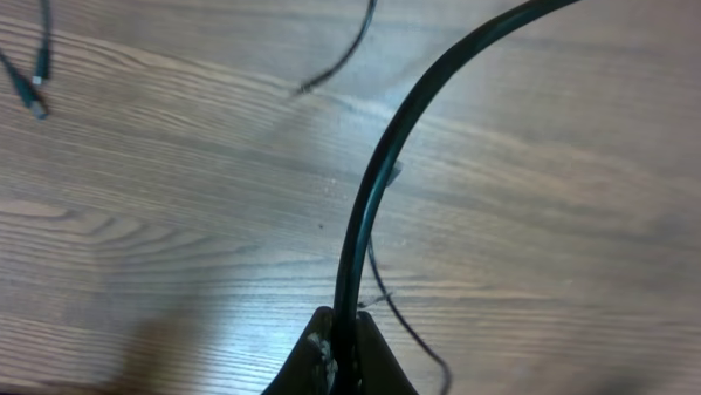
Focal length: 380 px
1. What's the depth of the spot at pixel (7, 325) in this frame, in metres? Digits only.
0.374
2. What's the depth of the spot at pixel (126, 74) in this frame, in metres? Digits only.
0.343
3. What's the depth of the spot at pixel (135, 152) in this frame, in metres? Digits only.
0.357
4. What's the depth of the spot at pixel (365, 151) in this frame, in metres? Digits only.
0.379
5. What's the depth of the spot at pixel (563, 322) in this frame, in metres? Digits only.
0.438
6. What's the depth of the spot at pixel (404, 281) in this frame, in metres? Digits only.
0.409
